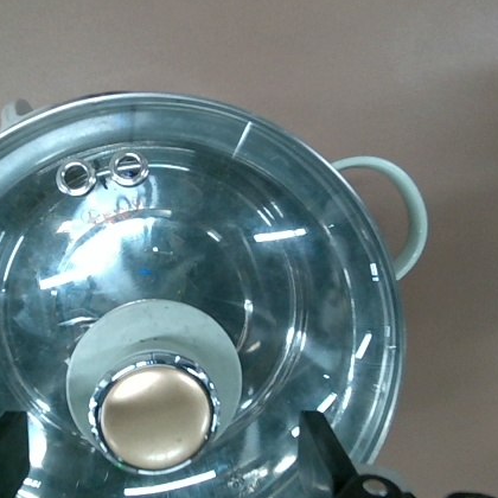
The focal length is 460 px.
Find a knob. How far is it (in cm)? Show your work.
Pixel: (154, 419)
Edges: (105, 442), (206, 391)
Size in the image = sqrt((206 - 105)**2 + (442 - 391)**2) = 113 px
Actual size ~ 3.9 cm
Depth = focal length * actual size / size in the image = 460 * 3.9 / 113 = 15.9 cm
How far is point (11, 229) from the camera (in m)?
0.220
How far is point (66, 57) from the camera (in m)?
0.321
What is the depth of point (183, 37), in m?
0.328
